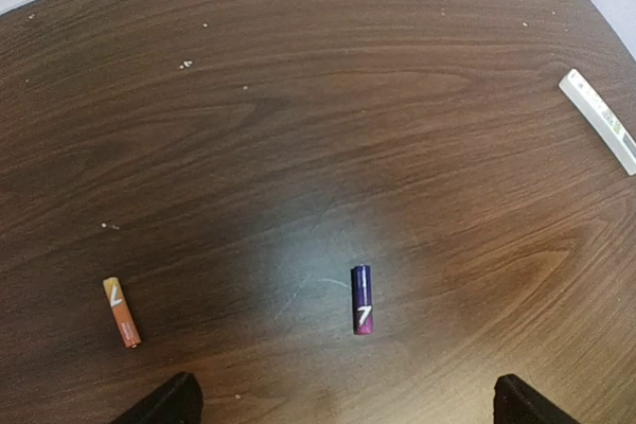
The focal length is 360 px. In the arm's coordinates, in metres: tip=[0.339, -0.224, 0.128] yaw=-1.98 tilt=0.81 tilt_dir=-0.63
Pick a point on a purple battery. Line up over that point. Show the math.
Purple battery: pixel (361, 300)
Spot straight below the gripper: (302, 369)
Gap right in the picture ~ 0.036 m
Gap up in the picture ~ 0.044 m
Picture right, in the arm's axes = (cos(yaw), sin(yaw)) = (cos(-1.98), sin(-1.98)) = (-0.398, -0.917)
Picture up, in the arm's axes = (-sin(yaw), cos(yaw)) = (0.917, -0.398)
Move = gap right * picture right + gap up * picture up = 0.036 * (-0.398, -0.917) + 0.044 * (0.917, -0.398) = (0.026, -0.051) m
New position = tip + move = (0.339, -0.224) + (0.026, -0.051) = (0.365, -0.275) m
Length of the move = sqrt(0.026**2 + (-0.051)**2) = 0.057 m
Lined up to begin with (within 0.02 m)? 0.057 >= 0.02, so no
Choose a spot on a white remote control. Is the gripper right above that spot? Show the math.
White remote control: pixel (600, 121)
Spot straight below the gripper: (302, 369)
Gap right in the picture ~ 0.332 m
Gap up in the picture ~ 0.241 m
Picture right, in the arm's axes = (cos(yaw), sin(yaw)) = (cos(-1.98), sin(-1.98)) = (-0.398, -0.917)
Picture up, in the arm's axes = (-sin(yaw), cos(yaw)) = (0.917, -0.398)
Move = gap right * picture right + gap up * picture up = 0.332 * (-0.398, -0.917) + 0.241 * (0.917, -0.398) = (0.089, -0.400) m
New position = tip + move = (0.339, -0.224) + (0.089, -0.400) = (0.428, -0.624) m
Length of the move = sqrt(0.089**2 + (-0.400)**2) = 0.410 m
Lined up (within 0.02 m)? 0.410 >= 0.02, so no
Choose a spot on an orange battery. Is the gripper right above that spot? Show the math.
Orange battery: pixel (122, 312)
Spot straight below the gripper: (302, 369)
Gap right in the picture ~ -0.112 m
Gap up in the picture ~ 0.024 m
Picture right, in the arm's axes = (cos(yaw), sin(yaw)) = (cos(-1.98), sin(-1.98)) = (-0.398, -0.917)
Picture up, in the arm's axes = (-sin(yaw), cos(yaw)) = (0.917, -0.398)
Move = gap right * picture right + gap up * picture up = -0.112 * (-0.398, -0.917) + 0.024 * (0.917, -0.398) = (0.067, 0.093) m
New position = tip + move = (0.339, -0.224) + (0.067, 0.093) = (0.406, -0.131) m
Length of the move = sqrt(0.067**2 + 0.093**2) = 0.115 m
Lined up (within 0.02 m)? 0.115 >= 0.02, so no
